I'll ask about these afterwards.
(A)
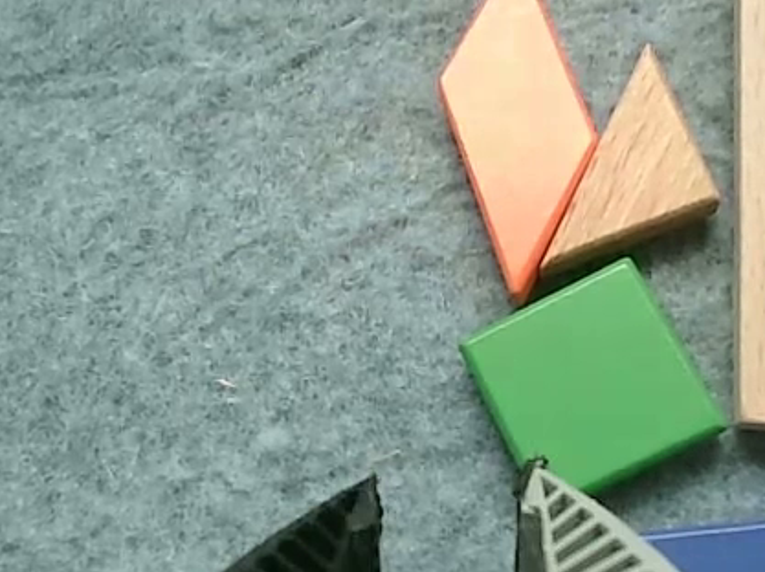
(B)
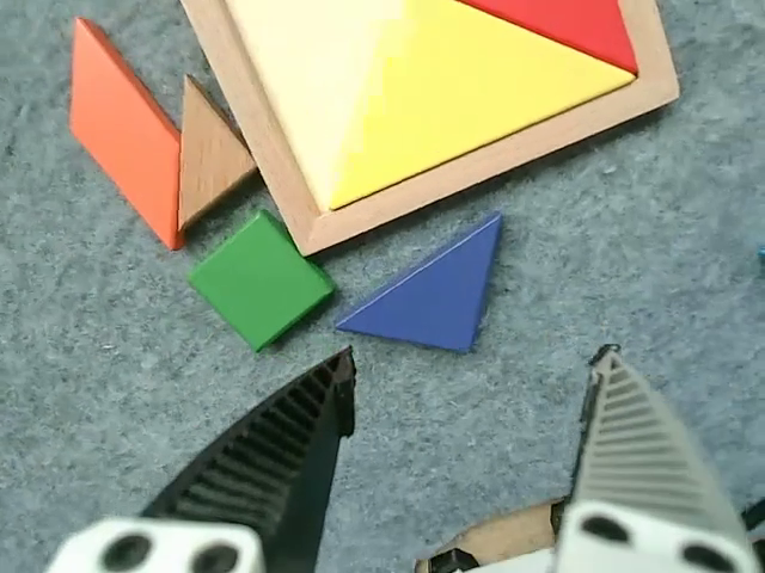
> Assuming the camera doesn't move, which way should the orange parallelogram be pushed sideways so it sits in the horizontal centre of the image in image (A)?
Left.
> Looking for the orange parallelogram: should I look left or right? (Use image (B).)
Left.
